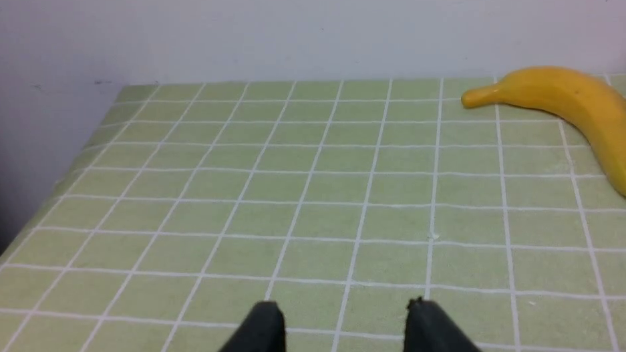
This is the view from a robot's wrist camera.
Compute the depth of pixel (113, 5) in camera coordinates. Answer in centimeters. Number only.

56.2

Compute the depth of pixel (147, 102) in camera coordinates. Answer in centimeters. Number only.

57.6

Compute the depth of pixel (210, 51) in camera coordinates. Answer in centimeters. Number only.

57.4

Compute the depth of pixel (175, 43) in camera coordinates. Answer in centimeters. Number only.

57.6

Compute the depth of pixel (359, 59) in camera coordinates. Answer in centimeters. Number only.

55.1

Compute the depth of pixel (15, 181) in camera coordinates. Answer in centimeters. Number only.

72.6

